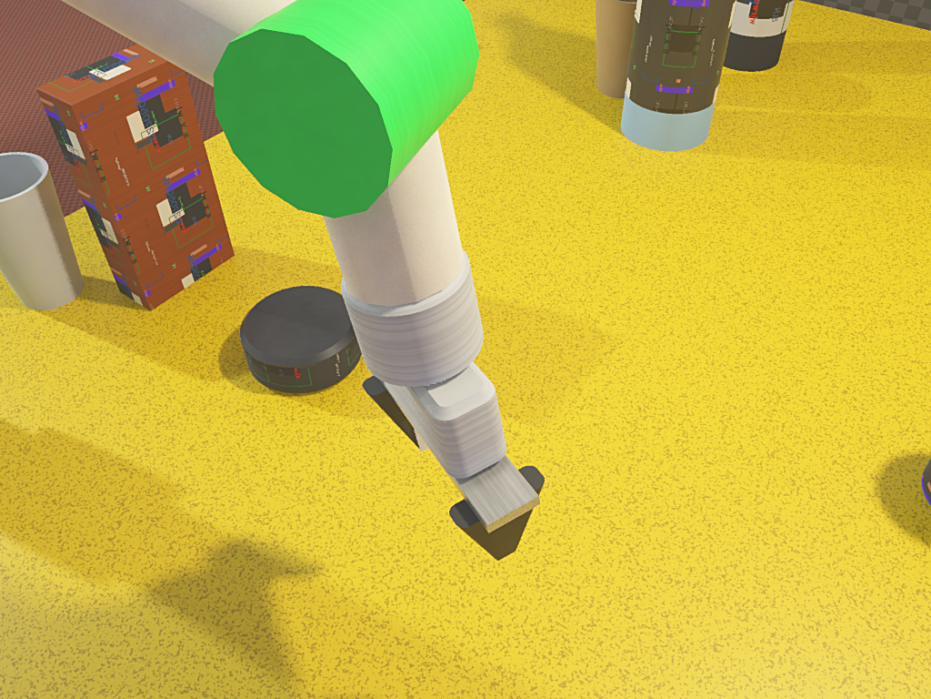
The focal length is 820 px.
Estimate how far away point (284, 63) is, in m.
0.21
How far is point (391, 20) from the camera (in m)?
0.23
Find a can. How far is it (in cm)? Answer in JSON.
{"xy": [300, 339], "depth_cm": 57.3}
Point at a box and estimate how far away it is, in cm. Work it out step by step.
Position in the image: (141, 171)
Endpoints: (101, 59), (193, 281)
Size in the image = sqrt((193 - 101)^2 + (281 - 59)^2) = 240 px
Actual size: about 18.0 cm
Depth = focal length * actual size / size in the image = 820 * 18.0 / 240 = 61.5 cm
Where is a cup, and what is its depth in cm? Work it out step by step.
Position in the image: (35, 235)
Endpoints: (4, 152), (51, 308)
Size in the image = sqrt((51 - 4)^2 + (308 - 152)^2) = 163 px
Actual size: about 12.2 cm
Depth = focal length * actual size / size in the image = 820 * 12.2 / 163 = 61.4 cm
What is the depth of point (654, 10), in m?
0.72
